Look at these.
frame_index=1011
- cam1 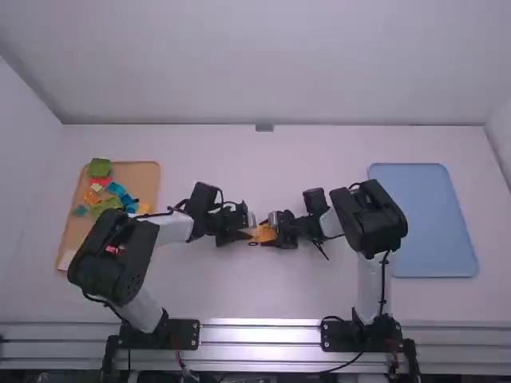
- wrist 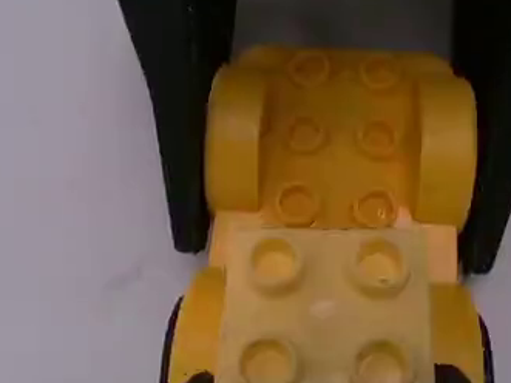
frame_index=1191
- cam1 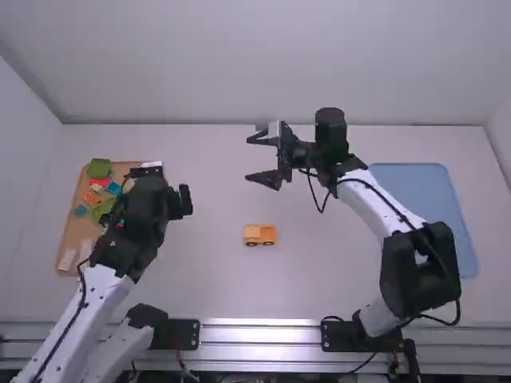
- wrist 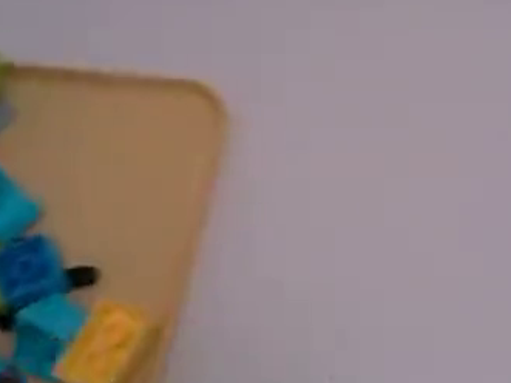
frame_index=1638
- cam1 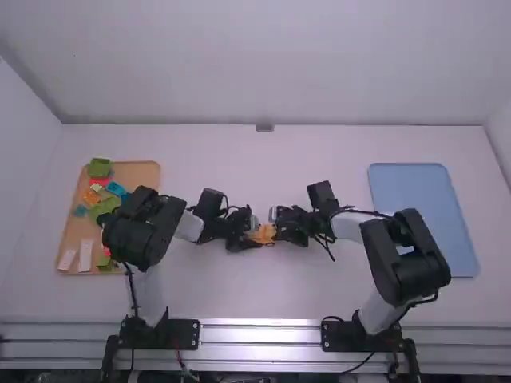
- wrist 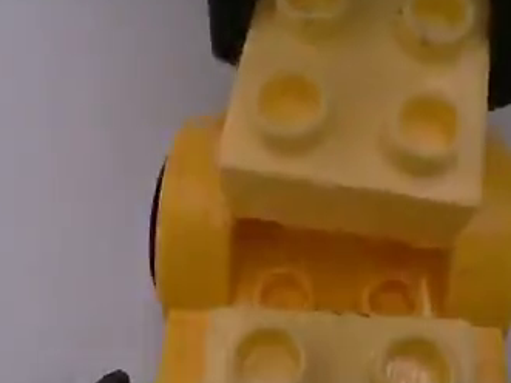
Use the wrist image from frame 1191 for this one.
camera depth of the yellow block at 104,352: 0.330 meters
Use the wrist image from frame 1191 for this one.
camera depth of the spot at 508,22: 0.438 meters
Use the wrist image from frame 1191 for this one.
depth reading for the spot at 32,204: 0.394 meters
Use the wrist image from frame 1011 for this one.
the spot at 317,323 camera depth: 0.086 meters
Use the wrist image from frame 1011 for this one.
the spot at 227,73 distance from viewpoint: 0.128 meters
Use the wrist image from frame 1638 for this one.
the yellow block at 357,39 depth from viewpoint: 0.078 meters
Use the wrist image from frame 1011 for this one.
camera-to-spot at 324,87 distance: 0.131 meters
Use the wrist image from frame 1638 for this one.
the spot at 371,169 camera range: 0.072 meters
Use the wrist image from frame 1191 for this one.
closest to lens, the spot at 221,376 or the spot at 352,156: the spot at 221,376
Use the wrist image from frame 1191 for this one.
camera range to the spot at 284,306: 0.355 meters
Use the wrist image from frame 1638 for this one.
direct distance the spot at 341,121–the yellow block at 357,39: 0.012 meters
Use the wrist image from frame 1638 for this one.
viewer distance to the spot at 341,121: 0.074 meters
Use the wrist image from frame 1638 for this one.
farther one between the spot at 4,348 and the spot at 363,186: the spot at 4,348
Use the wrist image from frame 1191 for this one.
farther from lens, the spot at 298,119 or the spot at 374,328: the spot at 298,119
